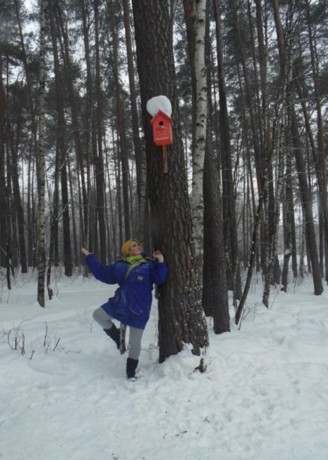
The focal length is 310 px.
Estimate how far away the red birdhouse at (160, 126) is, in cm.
308.4
